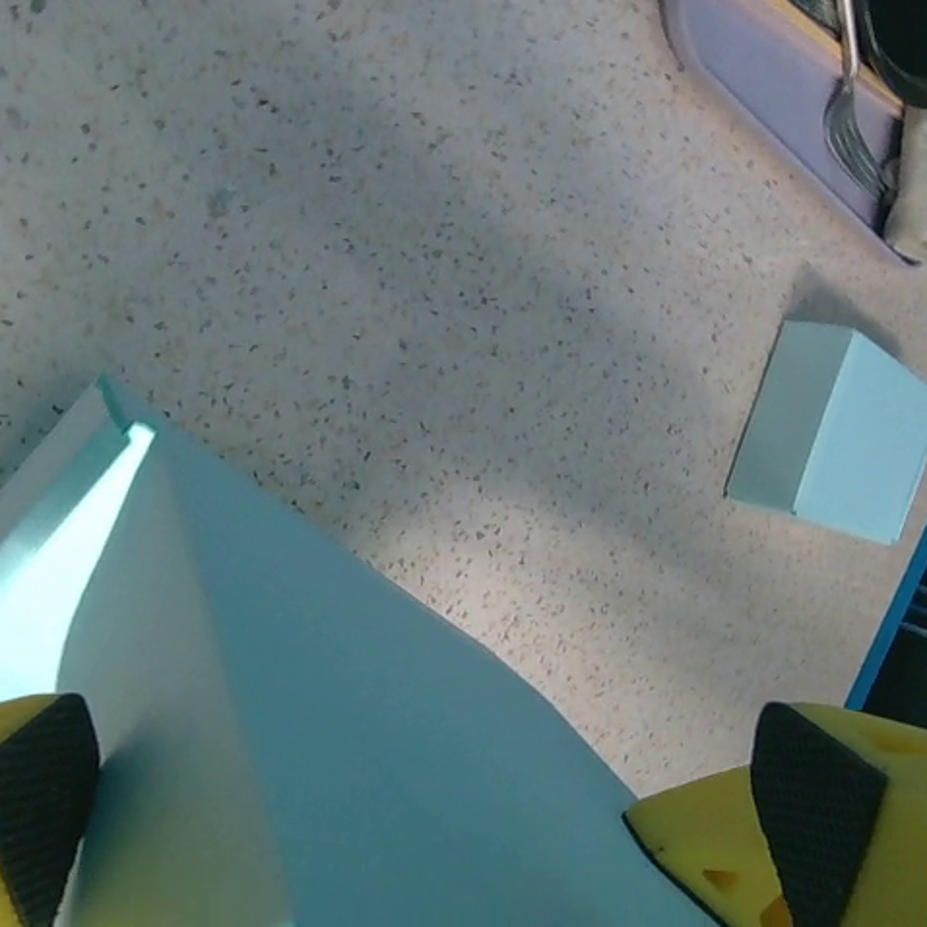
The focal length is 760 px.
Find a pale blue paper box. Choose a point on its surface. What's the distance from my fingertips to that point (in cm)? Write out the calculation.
Where the fingertips would meet: at (423, 738), depth ≈ 9.3 cm
Pale blue paper box: at (842, 431), depth ≈ 40.9 cm
Forward = object depth - fingertip depth = 40.9 - 9.3 = 31.6 cm
Right of the fingertips ≈ 23.3 cm
Down from the fingertips ≈ -5.0 cm
Total distance = √(forward² + right² + down²) = √(31.6² + 23.3² + (-5.0)²) = 39.6 cm
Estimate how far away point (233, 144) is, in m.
0.22
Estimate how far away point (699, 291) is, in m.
0.37
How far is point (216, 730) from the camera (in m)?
0.09
